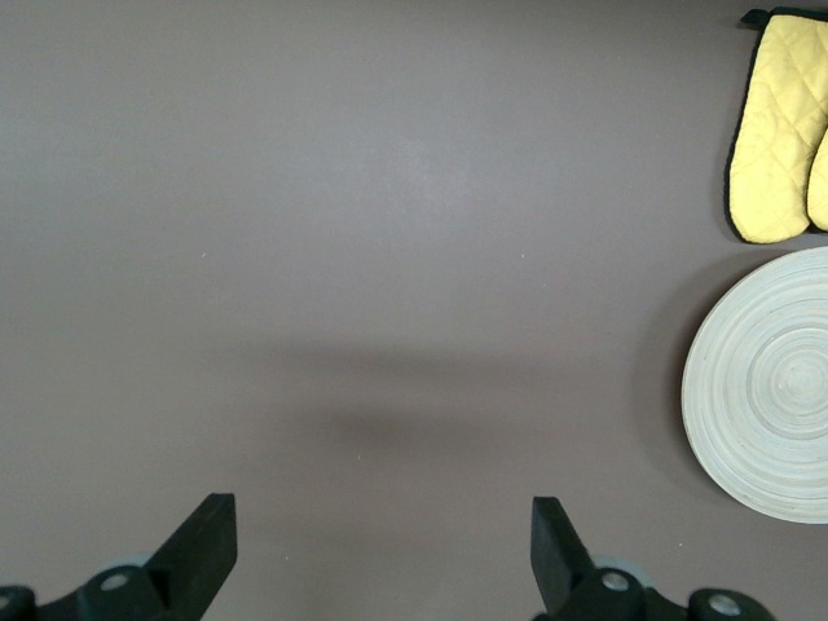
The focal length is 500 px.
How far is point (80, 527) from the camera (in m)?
0.58
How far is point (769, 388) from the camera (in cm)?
53.8
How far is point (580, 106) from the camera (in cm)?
51.7
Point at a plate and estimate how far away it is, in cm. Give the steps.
Pixel: (754, 387)
Opposite edges: (754, 271), (754, 509)
Size in the image = 509 - 271 = 238 px
True size ≈ 26.3 cm
Depth = focal length * true size / size in the image = 500 * 26.3 / 238 = 55.3 cm
